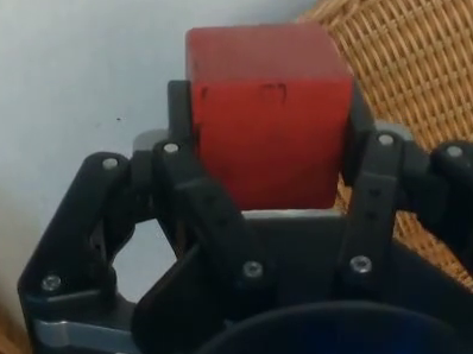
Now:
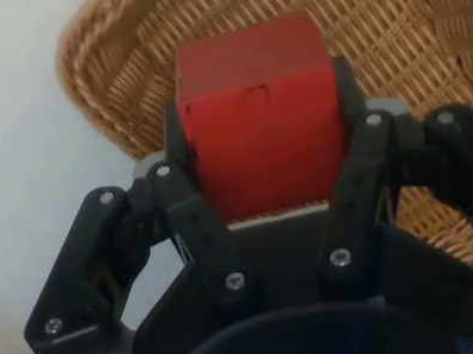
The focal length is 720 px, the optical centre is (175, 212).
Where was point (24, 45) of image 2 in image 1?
[202, 23]
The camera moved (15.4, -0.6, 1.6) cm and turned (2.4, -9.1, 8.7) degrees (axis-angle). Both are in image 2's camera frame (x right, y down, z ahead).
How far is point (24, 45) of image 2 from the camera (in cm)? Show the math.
In image 1: (202, 23)
Lens distortion: small
With the camera's turn undone = (202, 23) rotated by (-2.4, 9.1, -8.7) degrees = (290, 42)
Disparity in x = 290 - 24 = 266 px
Pixels from centre = 290 - 175 = 115 px
Depth = (focal length × move right - pixels from centre × move ahead) / disparity = (720 × 15.4 - 115 × 1.6) / 266 = (11088 - 184) / 266 = 10904 / 266 = 41.0 cm
